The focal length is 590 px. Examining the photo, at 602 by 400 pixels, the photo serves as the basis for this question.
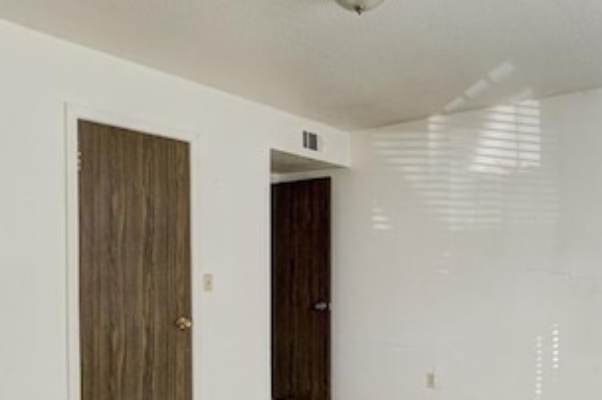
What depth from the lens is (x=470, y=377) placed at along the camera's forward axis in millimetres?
4204

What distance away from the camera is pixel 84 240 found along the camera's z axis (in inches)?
125

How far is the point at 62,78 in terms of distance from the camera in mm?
3208

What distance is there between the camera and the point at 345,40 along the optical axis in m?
3.09

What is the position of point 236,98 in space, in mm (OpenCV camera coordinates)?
(-414, -660, 4128)

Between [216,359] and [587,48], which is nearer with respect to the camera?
[587,48]

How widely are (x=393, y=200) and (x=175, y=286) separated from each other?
6.61 ft

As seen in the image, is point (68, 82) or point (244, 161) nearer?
point (68, 82)

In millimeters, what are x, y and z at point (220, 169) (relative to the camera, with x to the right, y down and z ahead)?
(-509, -180, 3957)

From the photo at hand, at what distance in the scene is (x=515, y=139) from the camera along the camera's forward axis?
4.14m

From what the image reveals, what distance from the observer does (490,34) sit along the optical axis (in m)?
2.96

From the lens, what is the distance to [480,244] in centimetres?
426

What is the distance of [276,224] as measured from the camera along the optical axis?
5.49 metres

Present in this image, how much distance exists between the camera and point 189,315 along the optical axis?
12.0 ft

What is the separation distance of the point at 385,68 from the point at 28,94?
1.87 m

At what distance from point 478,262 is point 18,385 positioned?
305cm

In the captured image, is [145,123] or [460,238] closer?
[145,123]

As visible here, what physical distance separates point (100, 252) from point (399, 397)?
2.67 metres

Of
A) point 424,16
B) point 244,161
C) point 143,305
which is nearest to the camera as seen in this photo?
point 424,16

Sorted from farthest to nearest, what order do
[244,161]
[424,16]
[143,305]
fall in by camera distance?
[244,161], [143,305], [424,16]

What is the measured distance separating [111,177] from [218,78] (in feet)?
2.96

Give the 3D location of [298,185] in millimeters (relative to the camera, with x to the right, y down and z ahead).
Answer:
(-9, -110, 5353)

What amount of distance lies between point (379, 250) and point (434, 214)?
0.58 m
